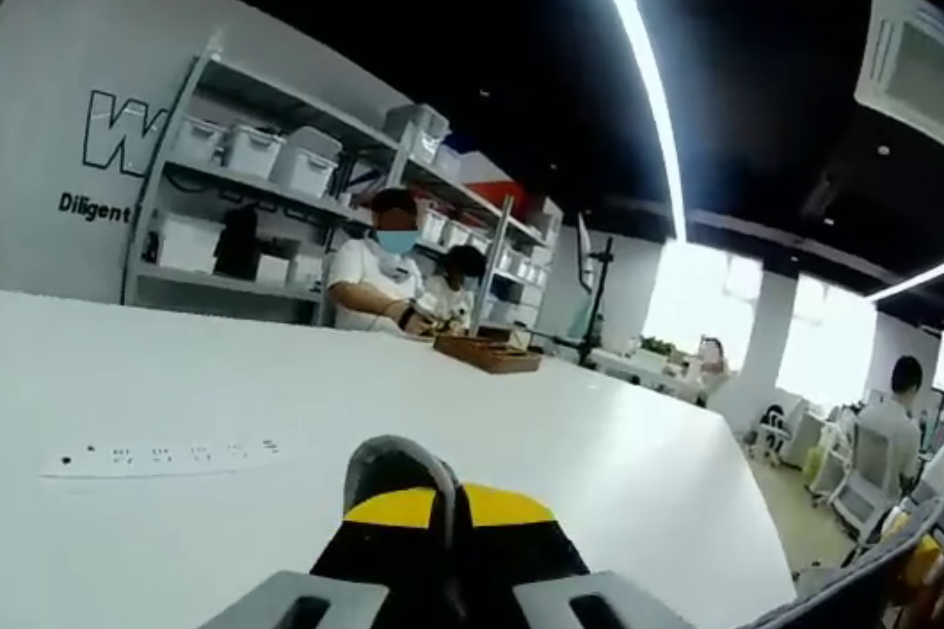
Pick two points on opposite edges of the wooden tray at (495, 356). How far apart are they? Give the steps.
Physical size ≈ 36.8 cm
Opposite edges: (436, 337), (536, 371)
Size in the image = √((536 - 436)² + (371 - 337)²) = 106 px
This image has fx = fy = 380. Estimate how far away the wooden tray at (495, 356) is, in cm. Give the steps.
Depth = focal length × physical size / size in the image = 380 × 36.8 / 106 = 131.9 cm
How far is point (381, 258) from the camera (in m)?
1.623
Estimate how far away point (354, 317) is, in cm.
152.3
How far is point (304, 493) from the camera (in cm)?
30.5
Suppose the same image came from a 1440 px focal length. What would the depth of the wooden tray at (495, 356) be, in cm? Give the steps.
Depth = focal length × physical size / size in the image = 1440 × 36.8 / 106 = 499.9 cm
